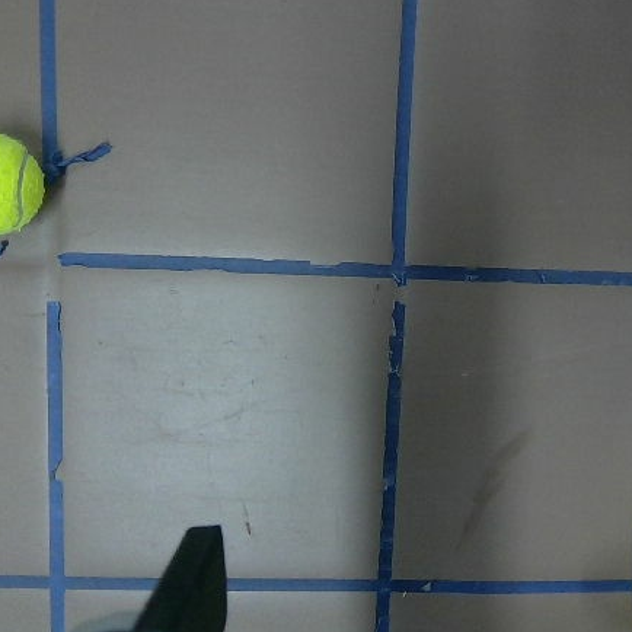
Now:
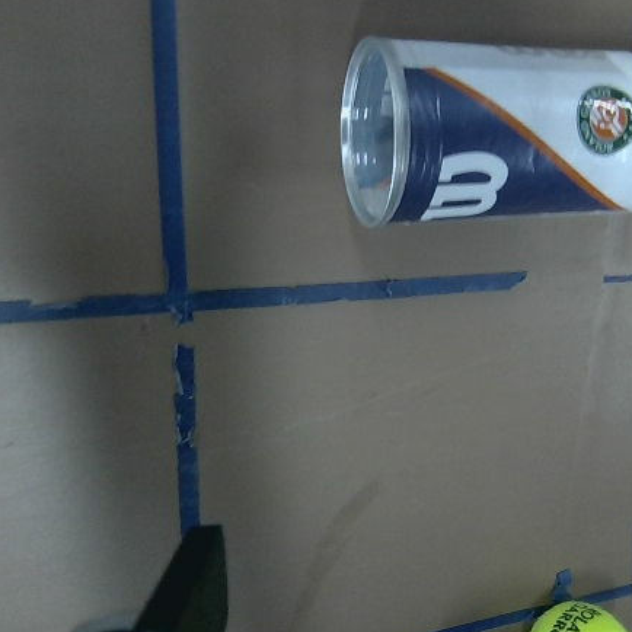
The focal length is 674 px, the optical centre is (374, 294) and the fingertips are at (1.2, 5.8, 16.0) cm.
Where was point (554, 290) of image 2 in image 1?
out of view
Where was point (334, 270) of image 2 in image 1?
[504, 258]
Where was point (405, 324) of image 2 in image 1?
[555, 304]
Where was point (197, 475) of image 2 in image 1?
[399, 399]
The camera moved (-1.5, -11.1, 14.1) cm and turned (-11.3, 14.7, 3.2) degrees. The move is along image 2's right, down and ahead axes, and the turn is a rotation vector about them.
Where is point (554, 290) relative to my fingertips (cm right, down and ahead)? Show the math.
In image 1: out of view, so can't triangulate
Estimated depth: about 38.4 cm
Right of the camera = (x - centre x) * depth / focal length = (554 - 374) * 38.4 / 674 = 10.3 cm
Down from the camera = (y - centre y) * depth / focal length = (290 - 294) * 38.4 / 674 = -0.2 cm
From the fingertips = (right, down, depth) - fingertips = (10.3, -0.2, 38.4) - (1.2, 5.8, 16.0) = (9.1, -6.0, 22.4) cm
Between the fingers? no
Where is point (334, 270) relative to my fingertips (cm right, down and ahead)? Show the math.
In image 1: (504, 258)
Lens distortion: small
Without the rotation = (504, 258) rotated by (11.3, -14.7, -3.2) degrees = (324, 120)
Shift in y = 120 - 270 = -150 px
Pixels from centre = 120 - 294 = -174 px
Depth = (focal length * move down - pixels from centre * move ahead) / shift = (674 * (-11.1) - (-174) * 14.1) / (-150) = (-7481.4 - (-2453.4)) / (-150) = -5028 / (-150) = 33.5 cm
Right of the camera = (x - centre x) * depth / focal length = (334 - 374) * 33.5 / 674 = -2.0 cm
Down from the camera = (y - centre y) * depth / focal length = (270 - 294) * 33.5 / 674 = -1.2 cm
From the fingertips = (right, down, depth) - fingertips = (-2.0, -1.2, 33.5) - (1.2, 5.8, 16.0) = (-3.2, -7.0, 17.5) cm
Between the fingers? no
